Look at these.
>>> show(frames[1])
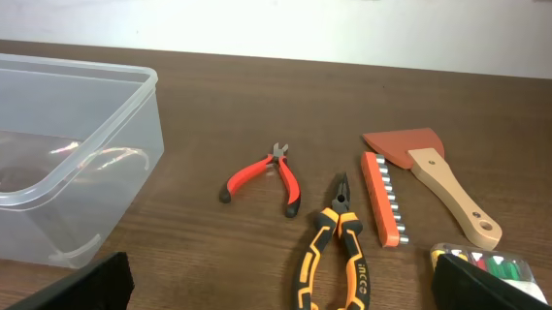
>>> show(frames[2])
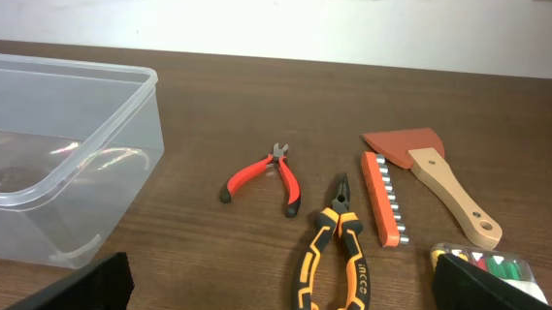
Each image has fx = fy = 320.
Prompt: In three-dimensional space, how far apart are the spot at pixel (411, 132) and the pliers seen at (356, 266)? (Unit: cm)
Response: 23.3

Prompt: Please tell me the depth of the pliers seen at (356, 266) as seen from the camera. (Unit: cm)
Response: 24.3

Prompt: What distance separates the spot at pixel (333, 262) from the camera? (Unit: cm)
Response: 26.8

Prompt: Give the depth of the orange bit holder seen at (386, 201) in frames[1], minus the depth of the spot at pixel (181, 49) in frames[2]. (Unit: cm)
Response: -32.1

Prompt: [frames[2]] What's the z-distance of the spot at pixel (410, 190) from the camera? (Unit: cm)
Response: 33.7

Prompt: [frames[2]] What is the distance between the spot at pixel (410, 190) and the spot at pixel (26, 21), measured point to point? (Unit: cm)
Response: 76.4

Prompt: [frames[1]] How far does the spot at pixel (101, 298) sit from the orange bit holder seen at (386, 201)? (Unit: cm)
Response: 26.8

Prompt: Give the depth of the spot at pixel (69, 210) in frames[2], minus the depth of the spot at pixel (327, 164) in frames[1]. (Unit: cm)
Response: -14.4

